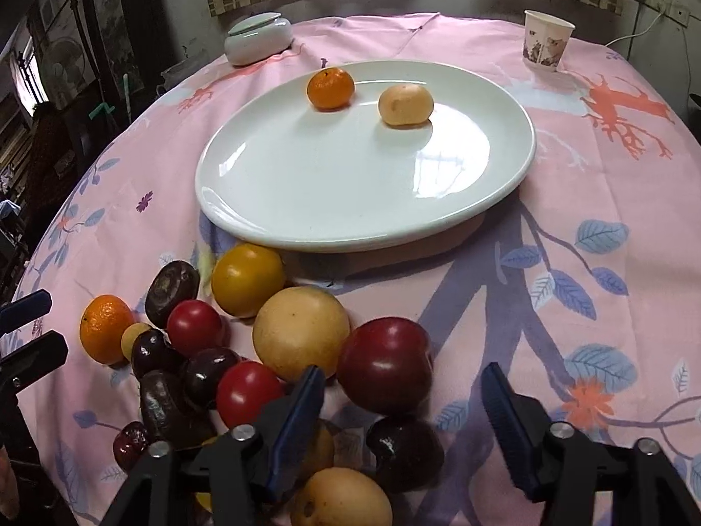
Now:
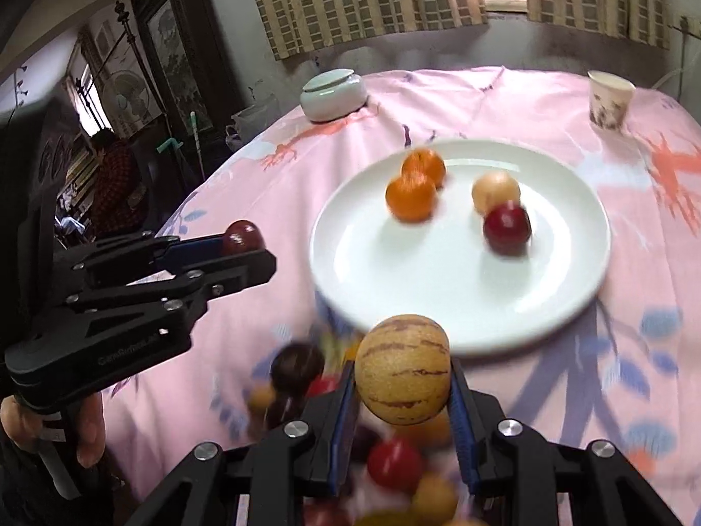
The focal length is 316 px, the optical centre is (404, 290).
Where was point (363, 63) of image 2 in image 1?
[299, 16]
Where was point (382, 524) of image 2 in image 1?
hidden
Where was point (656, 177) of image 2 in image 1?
[592, 106]
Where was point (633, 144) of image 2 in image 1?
[569, 79]
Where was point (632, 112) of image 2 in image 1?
[570, 56]
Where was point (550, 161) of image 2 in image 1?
[470, 77]
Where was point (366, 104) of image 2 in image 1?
[291, 46]
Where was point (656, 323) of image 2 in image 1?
[596, 237]
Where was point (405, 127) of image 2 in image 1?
[323, 60]
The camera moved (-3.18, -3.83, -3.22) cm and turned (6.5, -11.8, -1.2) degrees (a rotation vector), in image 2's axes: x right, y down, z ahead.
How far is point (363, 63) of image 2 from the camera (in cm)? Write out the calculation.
Match in image 1: (299, 16)
Lens distortion: too large to triangulate
Estimated depth ≈ 105.8 cm
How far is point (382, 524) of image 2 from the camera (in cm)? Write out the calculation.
Match in image 1: hidden, so can't triangulate
Estimated depth ≈ 12.6 cm
